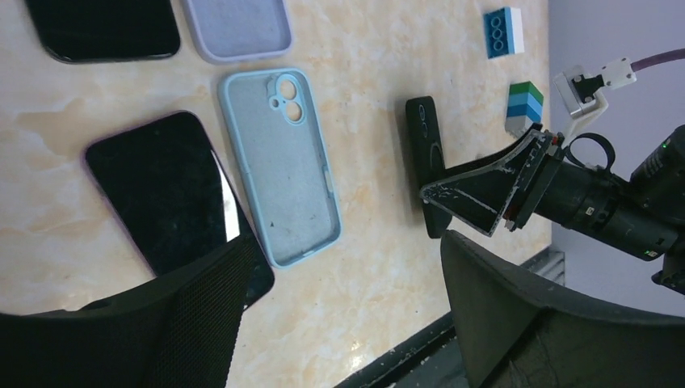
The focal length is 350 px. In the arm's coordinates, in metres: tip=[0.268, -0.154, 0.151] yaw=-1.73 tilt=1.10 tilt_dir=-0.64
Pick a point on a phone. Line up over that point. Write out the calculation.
Phone: at (155, 169)
Going straight down, the gripper lands at: (225, 226)
Gap right in the picture ≈ -0.046 m
Gap up in the picture ≈ 0.037 m
Picture right, in the arm's axes = (cos(yaw), sin(yaw)) = (cos(-1.73), sin(-1.73)) = (-0.159, -0.987)
Picture up, in the arm's axes = (-sin(yaw), cos(yaw)) = (0.987, -0.159)
Move = gap right · picture right + gap up · picture up = -0.046 · (-0.159, -0.987) + 0.037 · (0.987, -0.159) = (0.044, 0.040) m
Goal = tip + move = (0.268, -0.154) + (0.044, 0.040) = (0.312, -0.114) m
Length of the move = √(0.044² + 0.040²) = 0.059 m
Lined up to begin with (within 0.02 m)? 0.059 ≥ 0.02, so no
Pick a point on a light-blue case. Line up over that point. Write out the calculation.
Light-blue case: at (279, 145)
Going straight down, the gripper lands at: (225, 226)
Gap right in the picture ≈ 0.044 m
Gap up in the picture ≈ 0.063 m
Picture right, in the arm's axes = (cos(yaw), sin(yaw)) = (cos(-1.73), sin(-1.73)) = (-0.159, -0.987)
Picture up, in the arm's axes = (-sin(yaw), cos(yaw)) = (0.987, -0.159)
Move = gap right · picture right + gap up · picture up = 0.044 · (-0.159, -0.987) + 0.063 · (0.987, -0.159) = (0.055, -0.053) m
Goal = tip + move = (0.268, -0.154) + (0.055, -0.053) = (0.323, -0.207) m
Length of the move = √(0.055² + (-0.053)²) = 0.076 m
Lined up to begin with (within 0.02 m)? 0.076 ≥ 0.02, so no
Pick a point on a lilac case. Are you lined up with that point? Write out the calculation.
Lilac case: at (241, 31)
Going straight down, the gripper lands at: (225, 226)
Gap right in the picture ≈ 0.007 m
Gap up in the picture ≈ 0.142 m
Picture right, in the arm's axes = (cos(yaw), sin(yaw)) = (cos(-1.73), sin(-1.73)) = (-0.159, -0.987)
Picture up, in the arm's axes = (-sin(yaw), cos(yaw)) = (0.987, -0.159)
Move = gap right · picture right + gap up · picture up = 0.007 · (-0.159, -0.987) + 0.142 · (0.987, -0.159) = (0.139, -0.029) m
Goal = tip + move = (0.268, -0.154) + (0.139, -0.029) = (0.407, -0.183) m
Length of the move = √(0.139² + (-0.029)²) = 0.142 m
Lined up (within 0.02 m)? 0.142 ≥ 0.02, so no
